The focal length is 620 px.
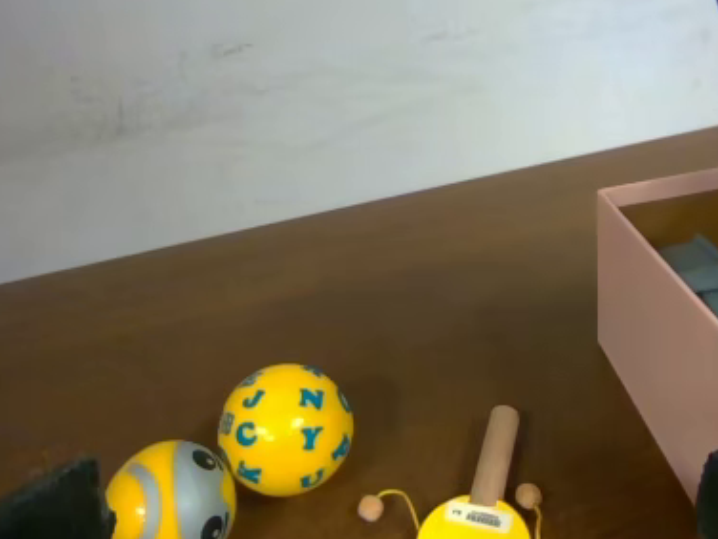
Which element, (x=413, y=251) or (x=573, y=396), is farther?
(x=413, y=251)

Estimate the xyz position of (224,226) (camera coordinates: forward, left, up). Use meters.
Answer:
(0.619, 0.130, 0.042)

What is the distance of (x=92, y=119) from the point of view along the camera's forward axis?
21.98 inches

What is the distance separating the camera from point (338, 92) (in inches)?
22.45

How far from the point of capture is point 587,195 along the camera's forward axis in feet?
1.796

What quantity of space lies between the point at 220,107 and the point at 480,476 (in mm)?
409

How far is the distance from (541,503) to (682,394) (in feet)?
0.274

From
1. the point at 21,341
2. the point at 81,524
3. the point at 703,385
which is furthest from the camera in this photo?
the point at 21,341

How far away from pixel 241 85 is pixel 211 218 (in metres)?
0.133

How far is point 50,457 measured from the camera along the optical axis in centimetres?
38.6

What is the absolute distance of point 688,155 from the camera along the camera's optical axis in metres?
0.578

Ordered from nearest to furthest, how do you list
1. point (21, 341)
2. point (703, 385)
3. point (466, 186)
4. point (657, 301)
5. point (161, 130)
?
point (703, 385), point (657, 301), point (21, 341), point (161, 130), point (466, 186)

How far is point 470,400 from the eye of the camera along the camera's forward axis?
0.354 metres

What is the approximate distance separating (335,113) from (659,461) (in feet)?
1.346

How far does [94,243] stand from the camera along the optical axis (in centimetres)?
61.4

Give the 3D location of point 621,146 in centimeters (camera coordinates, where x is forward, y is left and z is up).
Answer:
(62.7, -27.5, 12.9)

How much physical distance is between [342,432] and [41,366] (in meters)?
0.289

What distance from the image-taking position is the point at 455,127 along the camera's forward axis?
597 millimetres

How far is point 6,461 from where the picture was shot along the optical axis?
0.391 metres

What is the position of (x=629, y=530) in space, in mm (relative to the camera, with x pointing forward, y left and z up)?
(262, -118, -114)

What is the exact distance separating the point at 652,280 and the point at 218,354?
29.6 cm

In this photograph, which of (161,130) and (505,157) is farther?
(505,157)

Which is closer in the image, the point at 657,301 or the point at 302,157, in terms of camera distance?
the point at 657,301
